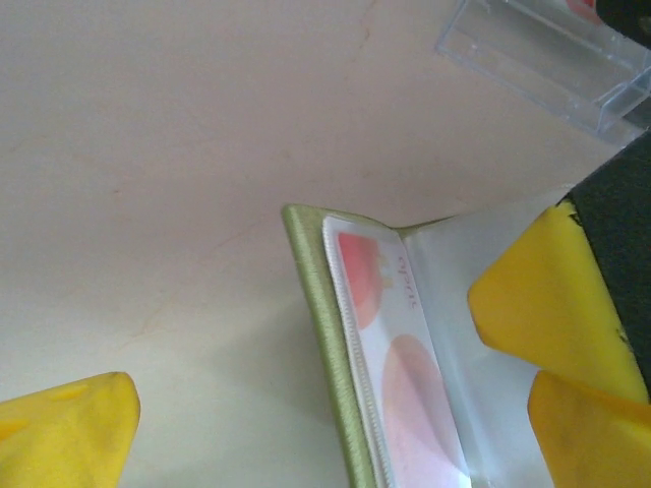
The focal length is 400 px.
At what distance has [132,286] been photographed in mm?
152

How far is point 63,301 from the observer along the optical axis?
146 millimetres

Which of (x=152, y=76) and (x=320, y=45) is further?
(x=320, y=45)

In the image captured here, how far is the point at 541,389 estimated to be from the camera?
8.8 centimetres

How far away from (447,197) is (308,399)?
10.9 centimetres

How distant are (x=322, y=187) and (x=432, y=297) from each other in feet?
0.220

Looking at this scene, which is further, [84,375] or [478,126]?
[478,126]

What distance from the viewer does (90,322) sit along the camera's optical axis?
145 mm

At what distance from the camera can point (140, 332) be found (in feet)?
0.485

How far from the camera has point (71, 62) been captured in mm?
171

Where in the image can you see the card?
(392, 337)

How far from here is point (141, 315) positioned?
15.0 centimetres

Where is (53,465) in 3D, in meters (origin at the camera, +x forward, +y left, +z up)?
(0.069, 0.047, -0.038)

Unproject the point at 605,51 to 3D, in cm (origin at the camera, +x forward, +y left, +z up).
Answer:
(22.9, -16.1, 11.1)

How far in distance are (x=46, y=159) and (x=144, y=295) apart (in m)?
0.069

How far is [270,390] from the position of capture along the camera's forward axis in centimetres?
15.1

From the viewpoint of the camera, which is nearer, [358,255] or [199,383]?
[358,255]

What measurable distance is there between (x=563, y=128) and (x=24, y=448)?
248mm

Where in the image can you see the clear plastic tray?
(549, 61)
